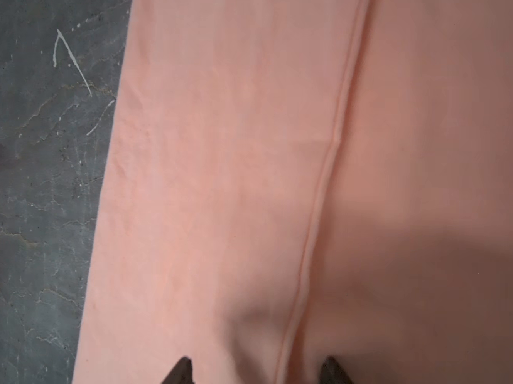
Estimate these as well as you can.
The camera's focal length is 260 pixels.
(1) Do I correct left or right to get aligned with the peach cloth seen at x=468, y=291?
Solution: right
